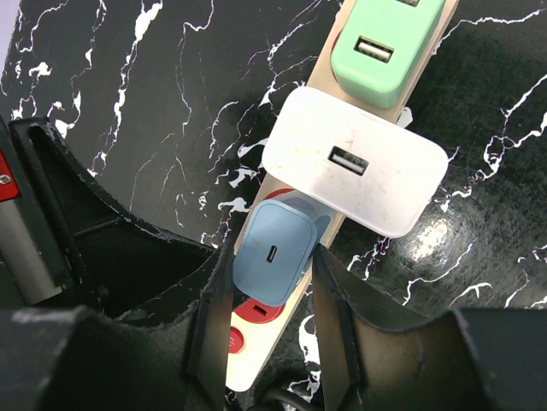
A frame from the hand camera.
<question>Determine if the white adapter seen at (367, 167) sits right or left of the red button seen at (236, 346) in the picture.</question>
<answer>right</answer>
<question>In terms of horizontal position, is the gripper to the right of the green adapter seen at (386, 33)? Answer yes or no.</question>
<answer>no</answer>
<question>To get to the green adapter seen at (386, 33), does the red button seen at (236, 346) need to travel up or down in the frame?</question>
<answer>up</answer>
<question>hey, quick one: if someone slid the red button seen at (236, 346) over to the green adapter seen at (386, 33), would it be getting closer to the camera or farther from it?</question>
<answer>closer</answer>
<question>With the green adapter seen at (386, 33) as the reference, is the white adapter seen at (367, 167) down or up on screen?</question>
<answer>down</answer>
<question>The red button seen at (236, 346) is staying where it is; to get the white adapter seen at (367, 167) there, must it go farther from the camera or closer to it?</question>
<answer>farther</answer>
